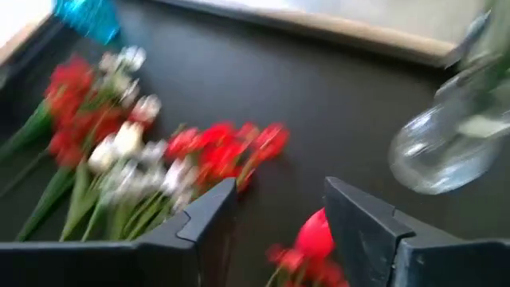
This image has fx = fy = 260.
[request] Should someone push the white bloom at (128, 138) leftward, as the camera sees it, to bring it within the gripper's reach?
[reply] no
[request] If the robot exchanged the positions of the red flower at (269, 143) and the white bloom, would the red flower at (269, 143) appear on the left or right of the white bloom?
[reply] left
